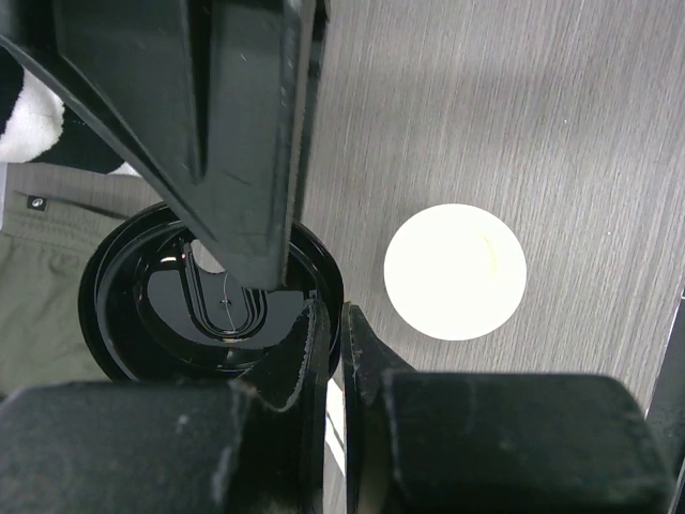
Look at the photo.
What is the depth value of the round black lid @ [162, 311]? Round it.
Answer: Roughly 6 inches from the viewpoint.
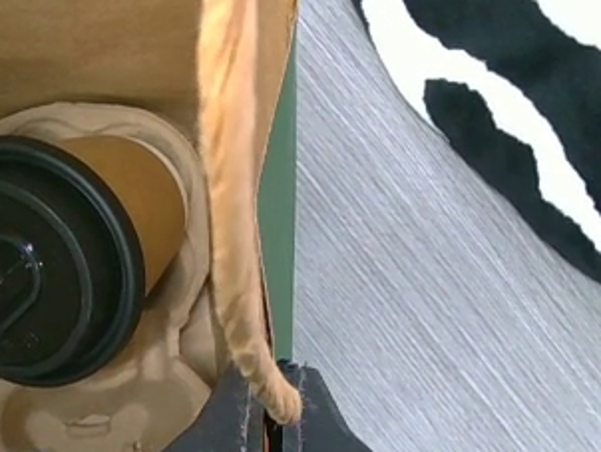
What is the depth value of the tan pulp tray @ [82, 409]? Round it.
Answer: Roughly 9 inches from the viewpoint.
